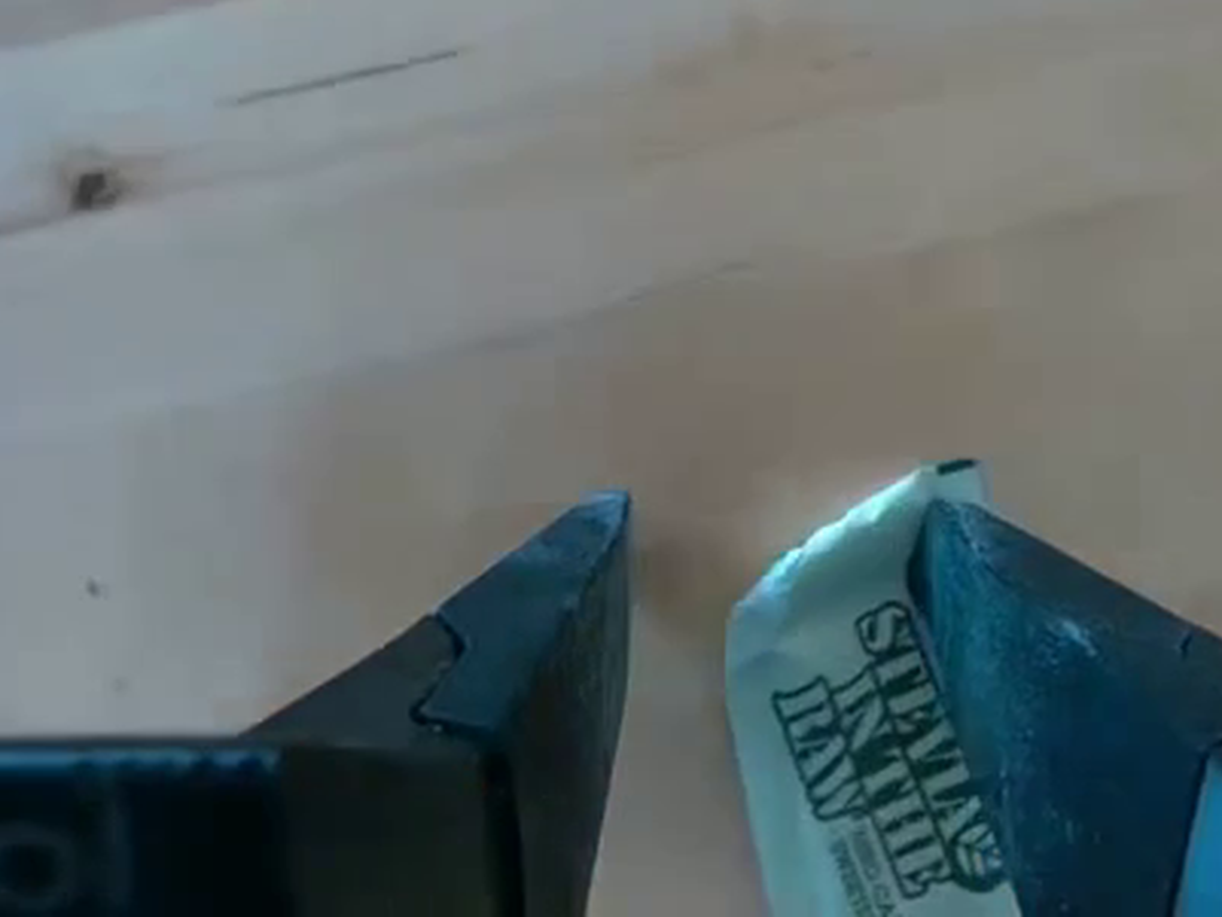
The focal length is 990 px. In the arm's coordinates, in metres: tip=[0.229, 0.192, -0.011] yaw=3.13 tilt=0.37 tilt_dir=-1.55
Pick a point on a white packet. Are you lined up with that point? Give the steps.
White packet: at (866, 811)
Where the gripper would land: (799, 552)
Error right in the picture ≈ 0.005 m
Error up in the picture ≈ -0.026 m
Picture right, in the arm's axes = (cos(yaw), sin(yaw)) = (cos(3.13), sin(3.13)) = (-1.000, 0.012)
Picture up, in the arm's axes = (-sin(yaw), cos(yaw)) = (-0.012, -1.000)
Move = error right × picture right + error up × picture up = 0.005 × (-1.000, 0.012) + (-0.026) × (-0.012, -1.000) = (-0.005, 0.026) m
Goal = tip + move = (0.229, 0.192) + (-0.005, 0.026) = (0.224, 0.218) m
Length of the move = √((-0.005)² + 0.026²) = 0.026 m
Lined up (within 0.02 m)? 0.026 ≥ 0.02, so no
